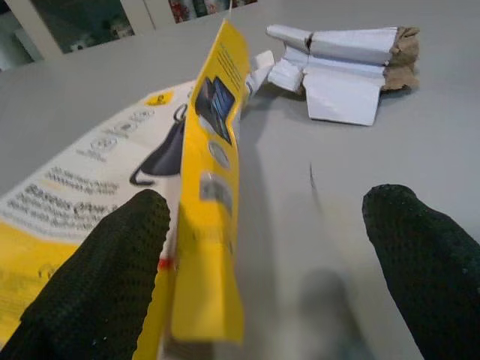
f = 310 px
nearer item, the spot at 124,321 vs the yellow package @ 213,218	The spot at 124,321
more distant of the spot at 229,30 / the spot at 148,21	The spot at 148,21
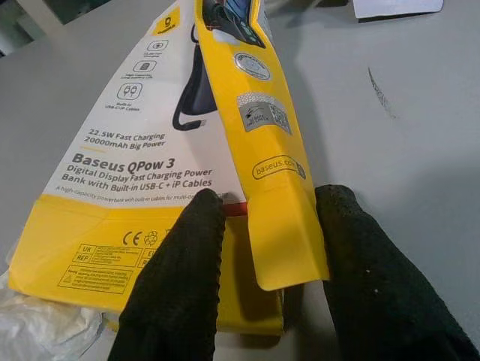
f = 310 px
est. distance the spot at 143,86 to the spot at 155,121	2.5 centimeters
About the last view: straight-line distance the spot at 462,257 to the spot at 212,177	8.4 centimeters
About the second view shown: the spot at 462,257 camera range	8.4 centimeters
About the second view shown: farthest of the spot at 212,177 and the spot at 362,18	The spot at 362,18
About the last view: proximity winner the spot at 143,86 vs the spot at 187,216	The spot at 187,216
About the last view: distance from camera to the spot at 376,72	14.6 centimeters
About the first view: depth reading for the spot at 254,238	14.2 centimeters
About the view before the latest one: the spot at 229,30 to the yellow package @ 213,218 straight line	13.9 centimeters
